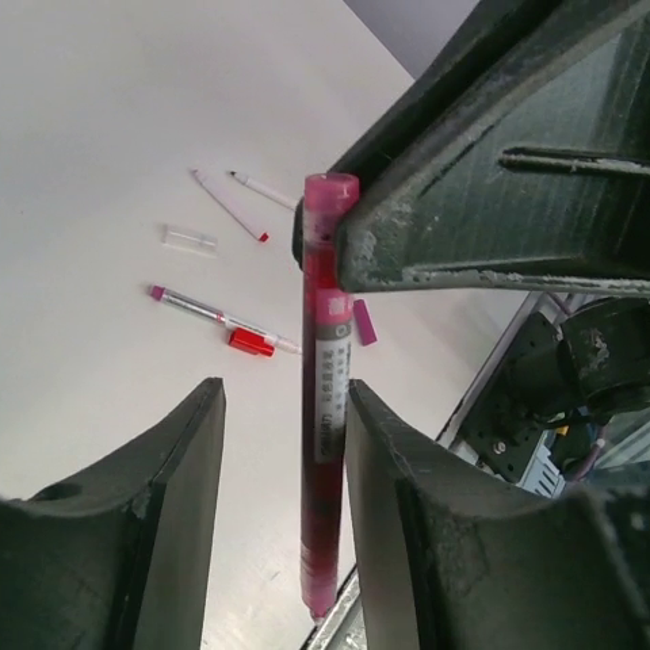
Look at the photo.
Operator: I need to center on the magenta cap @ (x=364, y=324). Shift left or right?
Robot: right
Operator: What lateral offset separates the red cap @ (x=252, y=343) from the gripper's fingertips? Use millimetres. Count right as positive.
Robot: -23
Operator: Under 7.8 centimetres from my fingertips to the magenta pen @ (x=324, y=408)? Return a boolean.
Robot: true
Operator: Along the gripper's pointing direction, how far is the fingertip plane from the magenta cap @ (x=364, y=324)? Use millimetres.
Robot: 215
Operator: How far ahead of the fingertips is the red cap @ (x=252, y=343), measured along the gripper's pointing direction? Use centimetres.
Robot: 16.3
